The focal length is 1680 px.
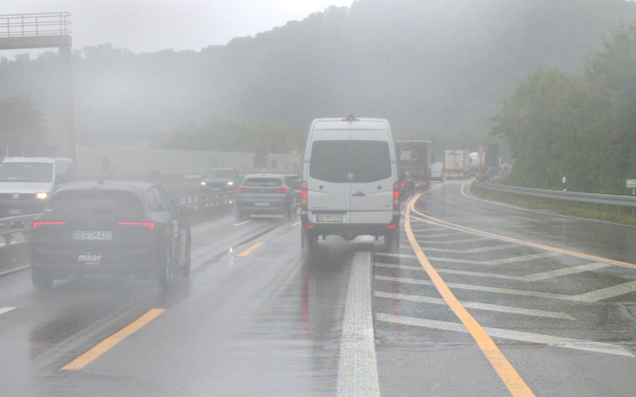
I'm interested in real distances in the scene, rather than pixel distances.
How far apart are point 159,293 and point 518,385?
30.3ft

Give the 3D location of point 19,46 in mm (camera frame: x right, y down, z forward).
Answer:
(-13557, -6857, 76569)

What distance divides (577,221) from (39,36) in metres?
26.6

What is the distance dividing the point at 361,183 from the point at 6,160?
1146cm

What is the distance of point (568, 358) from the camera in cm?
1414

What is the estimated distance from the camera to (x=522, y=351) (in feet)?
47.2

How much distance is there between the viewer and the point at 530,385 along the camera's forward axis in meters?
12.1

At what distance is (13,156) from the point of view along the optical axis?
24811 mm

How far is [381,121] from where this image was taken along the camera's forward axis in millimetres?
32311

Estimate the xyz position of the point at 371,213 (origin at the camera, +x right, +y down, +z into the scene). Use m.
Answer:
(1.04, 0.29, 32.36)

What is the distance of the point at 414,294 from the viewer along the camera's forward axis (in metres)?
32.0

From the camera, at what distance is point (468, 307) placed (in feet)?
63.1

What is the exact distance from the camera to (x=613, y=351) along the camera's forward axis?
47.4 ft

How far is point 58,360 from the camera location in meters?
20.8

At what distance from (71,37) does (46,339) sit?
56.7 meters

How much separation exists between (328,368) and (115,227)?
11938 millimetres

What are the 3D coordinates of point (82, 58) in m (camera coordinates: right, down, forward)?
(-10.66, -6.28, 76.25)

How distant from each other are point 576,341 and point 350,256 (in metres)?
17.0
